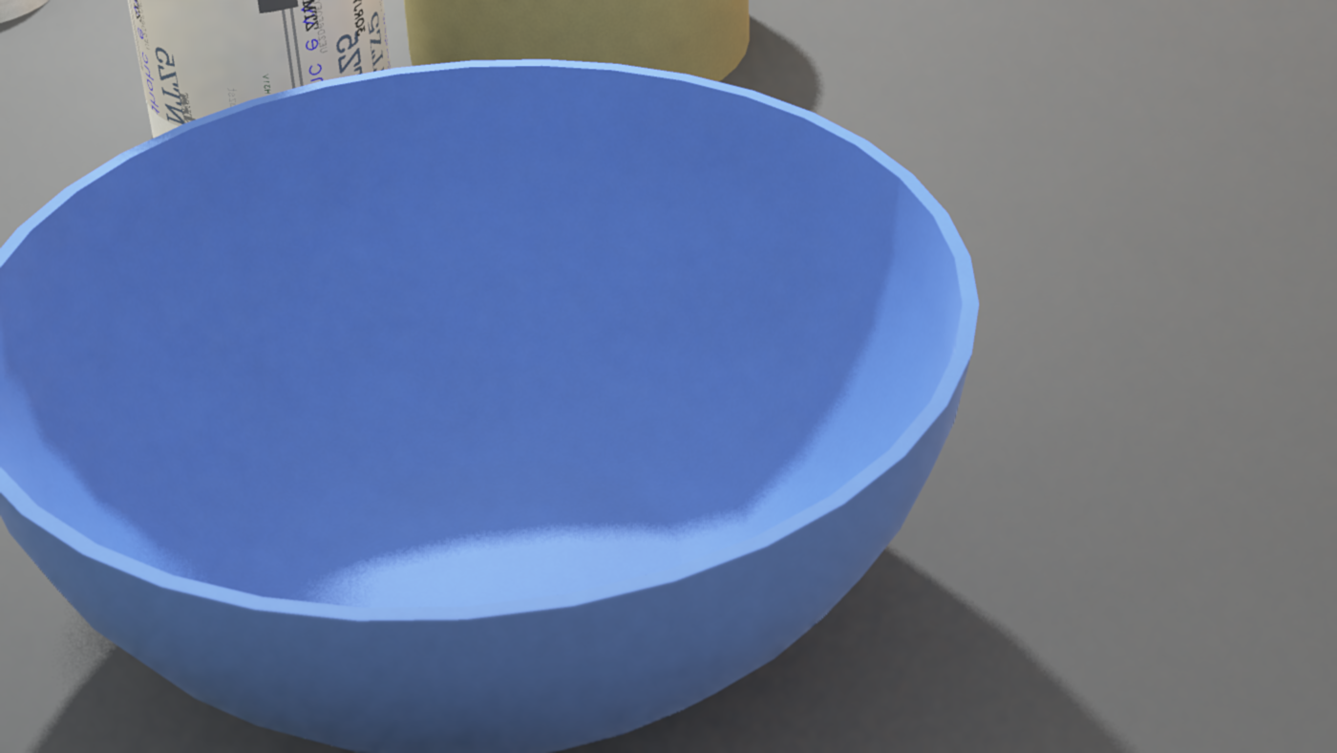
The surface at <498, 277> and the bowl seen at <477, 396> are 2.8 centimetres apart.
The surface at <589, 266> and the surface at <154, 643> are 16.7 centimetres apart.
Seen from the camera, the bowl seen at <477, 396> lies at a depth of 49.6 centimetres.
The surface at <498, 277> lies at roughly 50.2 centimetres from the camera.
Measured point to point, the surface at <636, 195> and the surface at <624, 5> are 12.7 centimetres apart.
The estimated depth of the surface at <589, 266> from the camera is 49.9 centimetres.
Seen from the camera, the surface at <477, 603> lies at a depth of 44.6 centimetres.
